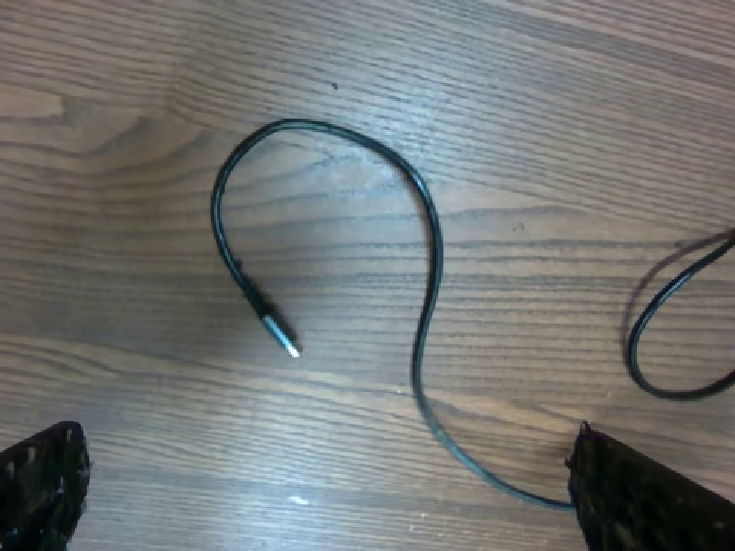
the camera and the spot at (366, 297) less than 20 cm apart? Answer: nope
Which one's further back, the spot at (663, 504) or the spot at (120, 455)? Answer: the spot at (120, 455)
What distance is the spot at (173, 22) from the camera at? Answer: 23.1 cm
Can you see whether the spot at (668, 35) or the spot at (147, 141) is farther from the camera? Answer: the spot at (668, 35)
